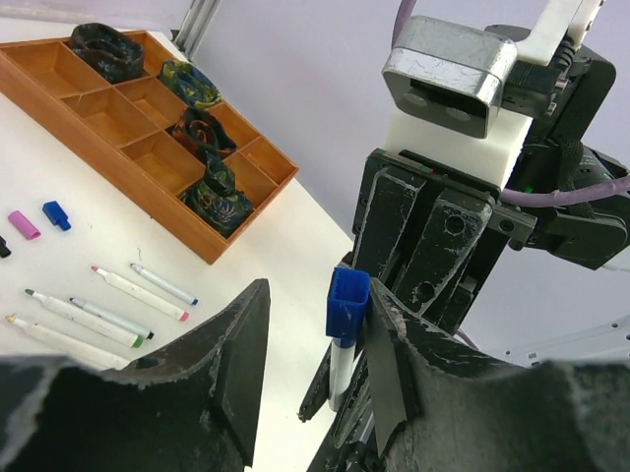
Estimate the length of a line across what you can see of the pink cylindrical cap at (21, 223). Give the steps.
Physical size ≈ 3.3 cm
Edges: (11, 213), (36, 238)
Size in pixels = √((36 − 11)² + (238 − 213)²) = 35 px
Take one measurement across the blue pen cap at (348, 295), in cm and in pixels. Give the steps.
Physical size ≈ 2.3 cm
Edges: (339, 338), (355, 269)
Size in pixels = √((355 − 339)² + (338 − 269)²) = 71 px
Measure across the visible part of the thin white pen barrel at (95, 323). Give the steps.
Physical size ≈ 8.7 cm
Edges: (45, 300), (134, 341)
Size in pixels = √((134 − 45)² + (341 − 300)²) = 98 px
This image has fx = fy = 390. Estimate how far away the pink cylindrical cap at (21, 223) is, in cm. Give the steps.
Distance = focal length × physical size ÷ size in pixels = 390 × 3.3 ÷ 35 = 36.8 cm
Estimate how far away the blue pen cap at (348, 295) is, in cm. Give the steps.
Distance = focal length × physical size ÷ size in pixels = 390 × 2.3 ÷ 71 = 12.6 cm
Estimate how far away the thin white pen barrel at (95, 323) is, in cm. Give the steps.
Distance = focal length × physical size ÷ size in pixels = 390 × 8.7 ÷ 98 = 34.6 cm
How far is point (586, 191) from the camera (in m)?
0.204
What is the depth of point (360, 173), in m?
0.765
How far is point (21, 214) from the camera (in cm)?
37.5
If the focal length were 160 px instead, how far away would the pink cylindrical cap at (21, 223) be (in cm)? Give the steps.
Distance = focal length × physical size ÷ size in pixels = 160 × 3.3 ÷ 35 = 15.1 cm
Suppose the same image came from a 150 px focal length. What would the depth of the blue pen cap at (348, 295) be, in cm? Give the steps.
Distance = focal length × physical size ÷ size in pixels = 150 × 2.3 ÷ 71 = 4.9 cm
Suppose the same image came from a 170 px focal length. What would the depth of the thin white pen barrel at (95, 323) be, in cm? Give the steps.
Distance = focal length × physical size ÷ size in pixels = 170 × 8.7 ÷ 98 = 15.1 cm
